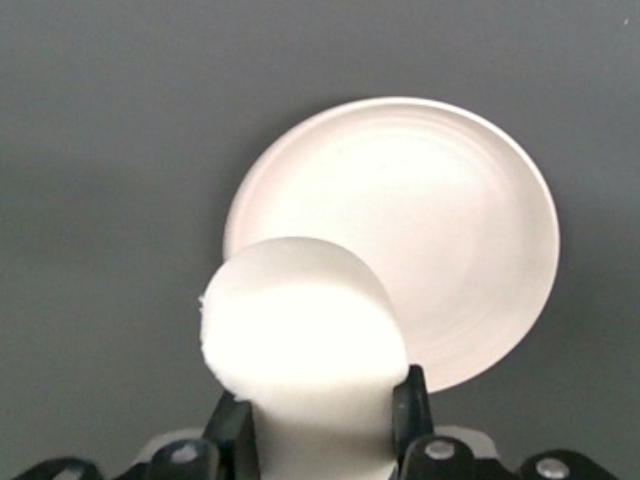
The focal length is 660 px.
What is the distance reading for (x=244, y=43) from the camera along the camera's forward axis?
0.369 m

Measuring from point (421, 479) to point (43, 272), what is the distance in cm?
37.7

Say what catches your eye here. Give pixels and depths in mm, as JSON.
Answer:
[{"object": "bun", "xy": [306, 362], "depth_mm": 145}]

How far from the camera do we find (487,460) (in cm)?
12.4

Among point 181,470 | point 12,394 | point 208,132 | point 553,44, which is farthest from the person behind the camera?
point 12,394

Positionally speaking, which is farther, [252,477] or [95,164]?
[95,164]

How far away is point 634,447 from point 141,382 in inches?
13.95

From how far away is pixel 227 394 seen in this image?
0.153 m

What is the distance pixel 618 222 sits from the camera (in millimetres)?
401

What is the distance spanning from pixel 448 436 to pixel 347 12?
0.287 m

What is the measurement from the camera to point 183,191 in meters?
0.408

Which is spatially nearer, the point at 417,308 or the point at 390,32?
the point at 390,32

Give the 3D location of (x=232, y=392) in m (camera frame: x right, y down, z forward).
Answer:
(-0.019, 0.034, 0.151)

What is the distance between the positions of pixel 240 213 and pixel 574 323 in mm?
233

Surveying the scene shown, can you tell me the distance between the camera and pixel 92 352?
18.06 inches

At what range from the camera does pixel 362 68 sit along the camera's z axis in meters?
0.371

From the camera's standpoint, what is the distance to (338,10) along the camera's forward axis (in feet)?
1.176

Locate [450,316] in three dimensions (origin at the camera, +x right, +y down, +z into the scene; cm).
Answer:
(8.4, 4.9, 42.1)
